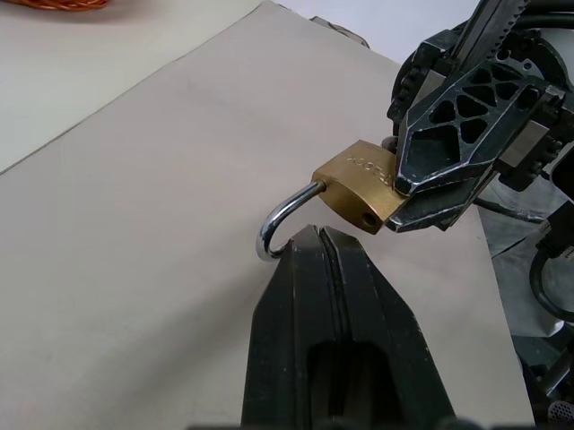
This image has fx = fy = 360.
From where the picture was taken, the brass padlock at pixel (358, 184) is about 0.091 m away.
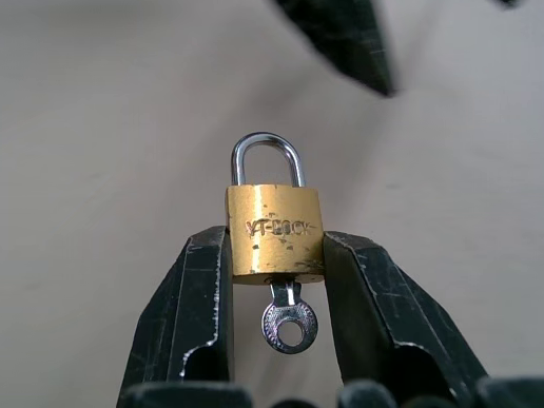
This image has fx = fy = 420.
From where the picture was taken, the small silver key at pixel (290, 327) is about 0.093 m away.
